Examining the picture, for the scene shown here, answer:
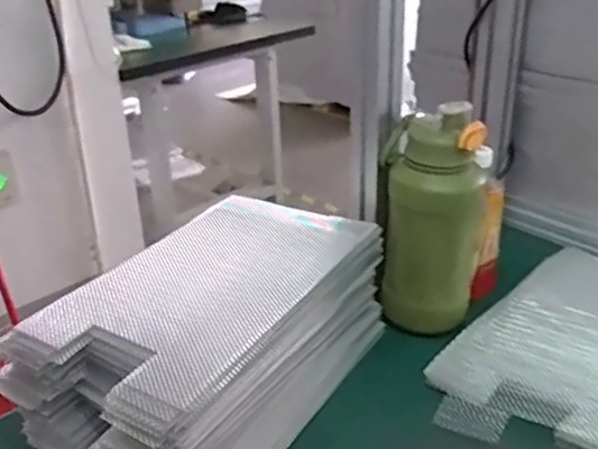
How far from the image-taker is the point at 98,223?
2.107 m

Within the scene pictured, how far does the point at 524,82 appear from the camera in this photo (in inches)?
34.44

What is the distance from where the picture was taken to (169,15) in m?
2.342

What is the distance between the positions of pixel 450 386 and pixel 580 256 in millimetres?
294

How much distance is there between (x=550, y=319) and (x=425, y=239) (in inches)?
6.44

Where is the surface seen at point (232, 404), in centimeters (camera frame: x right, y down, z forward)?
(-5.6, 15.2, 55.7)

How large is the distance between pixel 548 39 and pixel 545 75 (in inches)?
1.81

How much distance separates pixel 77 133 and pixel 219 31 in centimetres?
88.8

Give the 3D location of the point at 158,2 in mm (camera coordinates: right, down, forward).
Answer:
(-488, -770, 2286)

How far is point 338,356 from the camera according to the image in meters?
0.688

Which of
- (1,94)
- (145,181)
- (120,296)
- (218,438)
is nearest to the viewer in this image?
(218,438)

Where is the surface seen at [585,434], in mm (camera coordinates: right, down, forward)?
(248, 183, 590)

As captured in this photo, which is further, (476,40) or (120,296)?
(476,40)

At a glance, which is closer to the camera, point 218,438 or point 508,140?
point 218,438

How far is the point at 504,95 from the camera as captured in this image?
2.914 feet

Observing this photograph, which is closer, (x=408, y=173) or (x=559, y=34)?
(x=408, y=173)

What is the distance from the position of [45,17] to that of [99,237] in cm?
75.9

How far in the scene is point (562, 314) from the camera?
0.730 metres

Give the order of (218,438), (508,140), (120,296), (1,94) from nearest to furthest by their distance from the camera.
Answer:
(218,438) < (120,296) < (508,140) < (1,94)

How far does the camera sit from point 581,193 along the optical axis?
0.880 m

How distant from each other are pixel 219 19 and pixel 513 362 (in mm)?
2124

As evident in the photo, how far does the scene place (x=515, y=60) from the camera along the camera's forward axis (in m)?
0.862

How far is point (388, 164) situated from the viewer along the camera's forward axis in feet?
2.374
